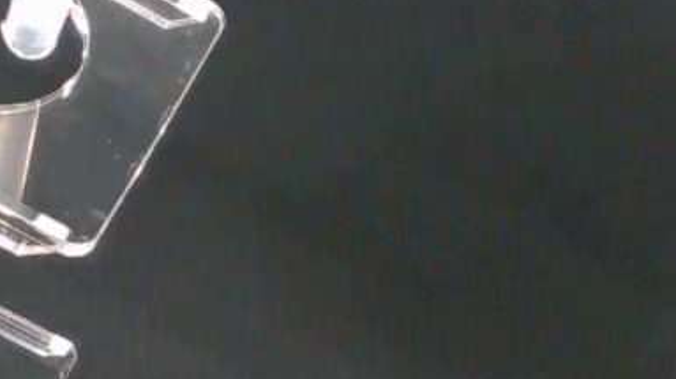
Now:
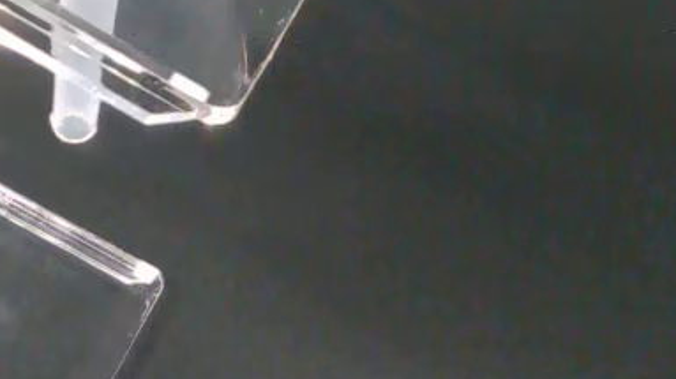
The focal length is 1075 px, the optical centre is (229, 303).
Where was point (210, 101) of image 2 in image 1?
[69, 238]
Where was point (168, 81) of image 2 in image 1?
[33, 223]
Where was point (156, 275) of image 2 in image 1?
[69, 348]
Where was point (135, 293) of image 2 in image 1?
[49, 365]
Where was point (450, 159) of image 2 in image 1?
[348, 227]
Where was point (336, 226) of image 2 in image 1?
[240, 294]
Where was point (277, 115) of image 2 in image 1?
[185, 191]
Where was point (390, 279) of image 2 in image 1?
[291, 342]
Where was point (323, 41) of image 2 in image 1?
[229, 120]
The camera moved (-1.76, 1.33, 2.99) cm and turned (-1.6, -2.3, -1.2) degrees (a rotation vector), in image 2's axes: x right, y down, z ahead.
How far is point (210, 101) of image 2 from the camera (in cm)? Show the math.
In image 1: (69, 238)
Lens distortion: small
Corrected for the turn = (69, 238) rotated by (1.6, 2.3, 1.2) degrees = (114, 205)
Shift in y = 205 - 101 = 104 px
Pixels from centre = 205 - 303 = -98 px
Depth = (focal length · move down - pixels from centre · move ahead) / shift = (1075 · 1.33 - (-98) · 2.99) / 104 = (1429.75 - (-293.02)) / 104 = 1722.77 / 104 = 16.6 cm
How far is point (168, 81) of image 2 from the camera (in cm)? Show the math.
In image 1: (33, 223)
Lens distortion: small
Corrected for the turn = (33, 223) rotated by (1.6, 2.3, 1.2) degrees = (79, 190)
Shift in y = 190 - 81 = 109 px
Pixels from centre = 190 - 303 = -113 px
Depth = (focal length · move down - pixels from centre · move ahead) / shift = (1075 · 1.33 - (-113) · 2.99) / 109 = (1429.75 - (-337.87)) / 109 = 1767.62 / 109 = 16.2 cm
